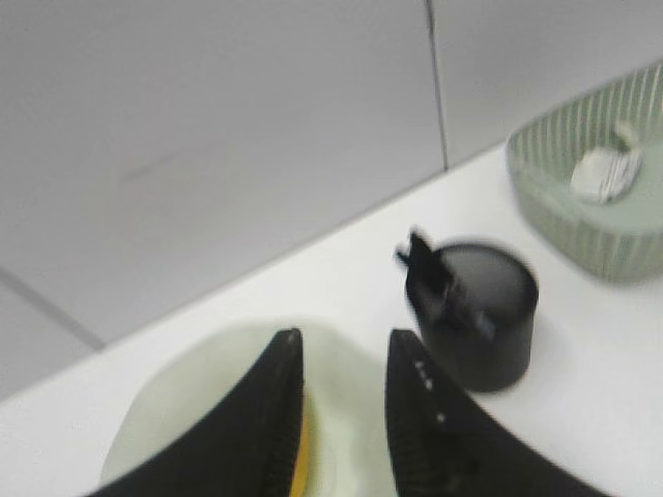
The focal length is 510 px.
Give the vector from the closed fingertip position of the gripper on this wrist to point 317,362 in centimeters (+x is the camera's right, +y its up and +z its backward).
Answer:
(-1.5, -7.7, -31.1)

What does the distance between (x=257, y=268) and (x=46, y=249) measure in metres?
0.188

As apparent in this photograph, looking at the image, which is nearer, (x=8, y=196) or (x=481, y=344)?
(x=481, y=344)

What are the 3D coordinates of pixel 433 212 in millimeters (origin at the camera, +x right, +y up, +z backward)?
(103, 17, -515)

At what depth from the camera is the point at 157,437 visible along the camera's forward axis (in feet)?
1.267

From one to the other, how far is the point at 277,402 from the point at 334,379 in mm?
344

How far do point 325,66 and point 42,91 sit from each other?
0.654 feet

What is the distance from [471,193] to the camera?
521 mm

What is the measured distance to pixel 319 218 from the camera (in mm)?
510

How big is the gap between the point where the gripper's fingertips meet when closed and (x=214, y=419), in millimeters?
46

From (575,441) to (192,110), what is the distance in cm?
35.8

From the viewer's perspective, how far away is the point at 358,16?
0.393 meters

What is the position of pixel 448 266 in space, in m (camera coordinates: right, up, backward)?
(0.081, -0.025, -0.353)

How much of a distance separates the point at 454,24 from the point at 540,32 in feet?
0.339

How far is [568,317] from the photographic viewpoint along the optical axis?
405mm

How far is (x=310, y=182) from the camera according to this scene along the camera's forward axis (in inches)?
18.61

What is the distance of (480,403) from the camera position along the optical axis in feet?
1.245

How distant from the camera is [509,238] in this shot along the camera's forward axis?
1.548 ft

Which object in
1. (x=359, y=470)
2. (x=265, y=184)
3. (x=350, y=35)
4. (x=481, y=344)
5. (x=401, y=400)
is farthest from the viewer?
(x=265, y=184)

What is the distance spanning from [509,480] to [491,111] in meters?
0.492

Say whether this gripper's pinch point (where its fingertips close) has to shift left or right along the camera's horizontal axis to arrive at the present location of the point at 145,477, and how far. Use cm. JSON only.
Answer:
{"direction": "left", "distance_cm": 2.6}

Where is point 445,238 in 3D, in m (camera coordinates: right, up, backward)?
(0.110, -0.008, -0.489)

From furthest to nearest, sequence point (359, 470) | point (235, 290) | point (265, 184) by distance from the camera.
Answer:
point (235, 290) → point (265, 184) → point (359, 470)

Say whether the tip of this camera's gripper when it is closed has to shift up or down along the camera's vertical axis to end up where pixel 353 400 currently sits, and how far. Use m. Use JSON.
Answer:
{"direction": "down", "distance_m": 0.098}

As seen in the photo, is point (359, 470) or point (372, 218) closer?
point (359, 470)

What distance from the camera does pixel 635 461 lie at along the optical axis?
0.329 m

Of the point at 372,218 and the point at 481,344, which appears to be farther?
the point at 372,218
